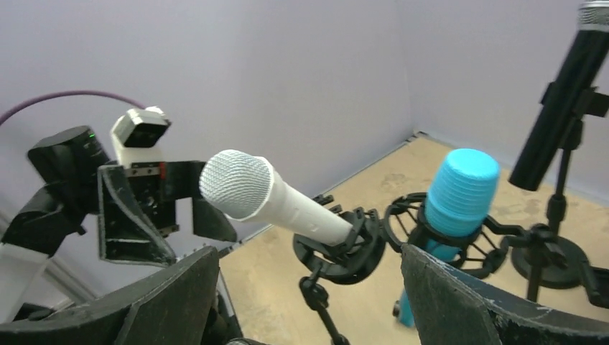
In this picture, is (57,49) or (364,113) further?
(364,113)

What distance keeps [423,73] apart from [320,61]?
31.9 cm

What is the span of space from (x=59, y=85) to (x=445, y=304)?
741 mm

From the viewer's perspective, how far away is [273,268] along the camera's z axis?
0.665 m

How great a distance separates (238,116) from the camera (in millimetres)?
778

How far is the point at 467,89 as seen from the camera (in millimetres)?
808

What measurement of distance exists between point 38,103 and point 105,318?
0.720 metres

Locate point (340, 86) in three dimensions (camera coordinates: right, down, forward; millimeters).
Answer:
(83, -252, 873)

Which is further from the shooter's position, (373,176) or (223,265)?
(373,176)

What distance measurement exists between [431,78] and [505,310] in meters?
0.935

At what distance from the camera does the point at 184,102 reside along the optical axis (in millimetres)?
704

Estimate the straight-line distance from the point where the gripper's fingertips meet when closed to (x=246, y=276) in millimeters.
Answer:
571

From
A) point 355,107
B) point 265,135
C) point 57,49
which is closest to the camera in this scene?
point 57,49

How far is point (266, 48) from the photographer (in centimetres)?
73.1

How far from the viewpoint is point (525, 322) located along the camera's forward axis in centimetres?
6.1

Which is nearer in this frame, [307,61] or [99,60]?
[99,60]

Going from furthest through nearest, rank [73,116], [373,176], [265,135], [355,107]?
[355,107] > [265,135] > [373,176] > [73,116]

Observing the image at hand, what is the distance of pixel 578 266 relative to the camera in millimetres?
474

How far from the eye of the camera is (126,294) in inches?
2.70

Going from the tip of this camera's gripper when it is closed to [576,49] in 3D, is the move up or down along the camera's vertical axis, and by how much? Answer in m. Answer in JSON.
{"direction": "up", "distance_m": 0.163}

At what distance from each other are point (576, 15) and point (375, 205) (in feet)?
1.607

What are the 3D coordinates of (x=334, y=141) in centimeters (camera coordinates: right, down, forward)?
(7.3, -10.6, 95.8)

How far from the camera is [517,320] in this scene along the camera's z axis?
63mm

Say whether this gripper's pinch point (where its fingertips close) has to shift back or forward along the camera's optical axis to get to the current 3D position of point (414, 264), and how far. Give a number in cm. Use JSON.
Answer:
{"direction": "back", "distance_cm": 2.6}

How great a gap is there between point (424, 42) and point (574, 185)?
501 millimetres

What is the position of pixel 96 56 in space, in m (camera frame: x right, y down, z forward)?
(-0.409, -0.230, 0.589)

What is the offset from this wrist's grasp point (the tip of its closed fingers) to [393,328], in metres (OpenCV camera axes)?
(0.137, 0.219, 0.352)
